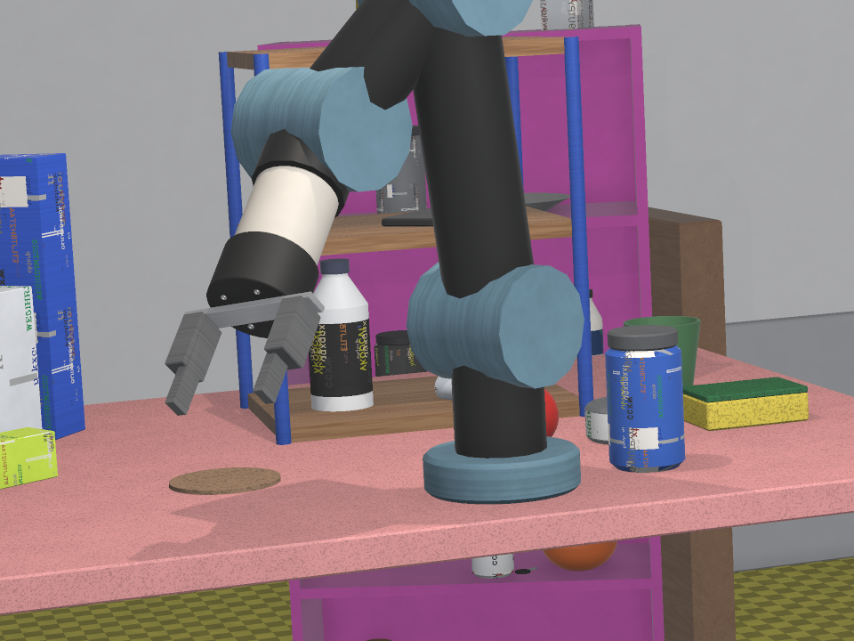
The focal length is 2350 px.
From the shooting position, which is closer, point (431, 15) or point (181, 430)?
point (431, 15)

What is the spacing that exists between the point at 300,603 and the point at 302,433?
67.49 inches

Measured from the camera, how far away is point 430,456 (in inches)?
80.46

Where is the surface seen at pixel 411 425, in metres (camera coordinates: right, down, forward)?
(-0.016, 0.106, 2.357)

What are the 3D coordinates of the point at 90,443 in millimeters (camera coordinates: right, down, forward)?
(-341, 125, 2381)

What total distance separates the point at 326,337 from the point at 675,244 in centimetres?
213.8

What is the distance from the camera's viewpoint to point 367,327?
241.4 cm

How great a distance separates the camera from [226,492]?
209.9 cm

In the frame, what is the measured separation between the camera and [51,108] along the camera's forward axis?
5.843 metres

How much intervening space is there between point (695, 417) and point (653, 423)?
0.228 metres

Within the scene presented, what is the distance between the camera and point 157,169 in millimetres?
5843

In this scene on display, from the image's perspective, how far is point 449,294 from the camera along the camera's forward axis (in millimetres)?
2019

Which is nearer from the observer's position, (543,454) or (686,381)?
(543,454)

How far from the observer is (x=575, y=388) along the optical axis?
2.566m

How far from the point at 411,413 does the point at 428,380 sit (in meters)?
0.203

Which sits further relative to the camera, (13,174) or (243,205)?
(243,205)

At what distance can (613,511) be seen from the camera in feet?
6.456
